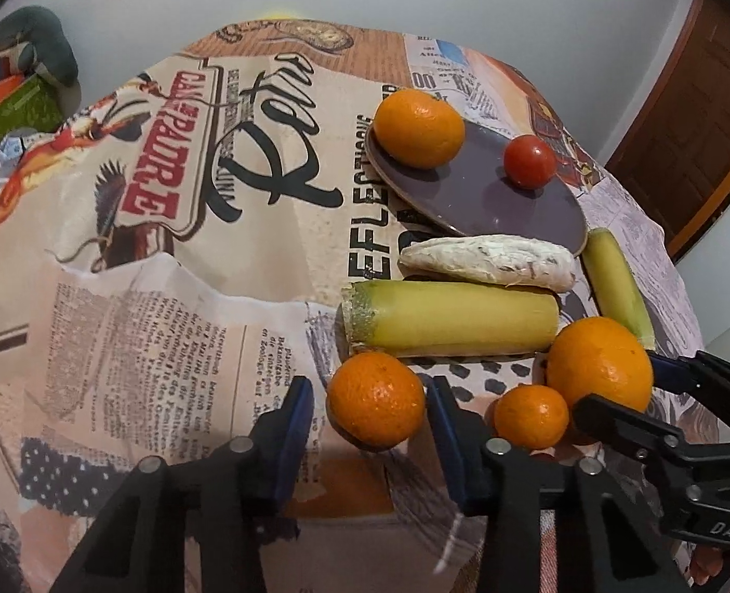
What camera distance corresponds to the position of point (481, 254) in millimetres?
141

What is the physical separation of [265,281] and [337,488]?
0.342ft

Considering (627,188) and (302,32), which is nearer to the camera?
(302,32)

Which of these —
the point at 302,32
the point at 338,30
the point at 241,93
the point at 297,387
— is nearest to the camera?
the point at 297,387

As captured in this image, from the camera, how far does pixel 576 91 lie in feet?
4.051

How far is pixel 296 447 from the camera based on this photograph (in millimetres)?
86

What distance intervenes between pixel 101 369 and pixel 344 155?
21.1 cm

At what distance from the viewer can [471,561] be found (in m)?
0.086

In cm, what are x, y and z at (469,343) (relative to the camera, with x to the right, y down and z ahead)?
(4.7, 2.1, 13.7)

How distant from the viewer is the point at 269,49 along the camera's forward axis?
1.021ft

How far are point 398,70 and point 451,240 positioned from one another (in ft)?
1.233

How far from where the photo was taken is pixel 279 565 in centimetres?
7.6

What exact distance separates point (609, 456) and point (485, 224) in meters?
0.171

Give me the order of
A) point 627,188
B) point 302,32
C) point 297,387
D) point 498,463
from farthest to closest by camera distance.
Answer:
point 627,188, point 302,32, point 297,387, point 498,463

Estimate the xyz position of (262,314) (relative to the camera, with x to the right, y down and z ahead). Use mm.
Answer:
(-49, 9, 148)

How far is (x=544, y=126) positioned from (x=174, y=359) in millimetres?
516

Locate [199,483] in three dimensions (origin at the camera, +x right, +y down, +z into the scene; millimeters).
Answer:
(-40, 44, 60)

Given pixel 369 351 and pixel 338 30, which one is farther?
pixel 338 30

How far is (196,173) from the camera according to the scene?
19.2 centimetres

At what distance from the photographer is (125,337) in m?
0.109

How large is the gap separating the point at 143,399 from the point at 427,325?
118 mm

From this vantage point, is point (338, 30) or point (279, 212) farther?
point (338, 30)

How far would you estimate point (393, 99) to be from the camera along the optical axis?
195 mm
